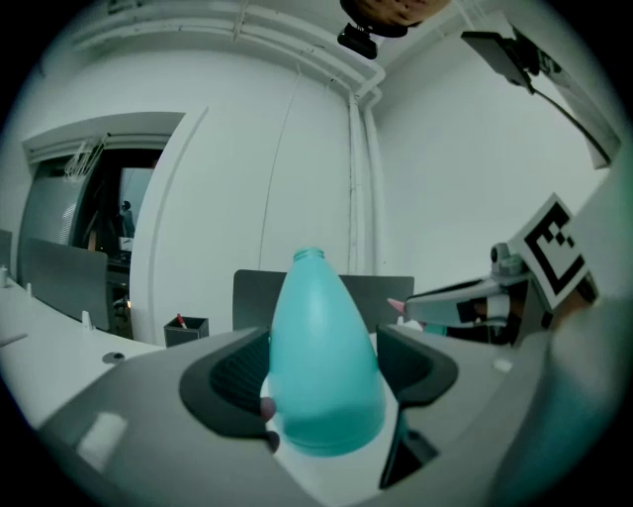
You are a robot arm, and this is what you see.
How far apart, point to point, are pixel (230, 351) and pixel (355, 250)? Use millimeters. 806
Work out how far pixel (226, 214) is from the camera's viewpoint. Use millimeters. 571
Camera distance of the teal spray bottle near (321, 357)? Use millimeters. 84
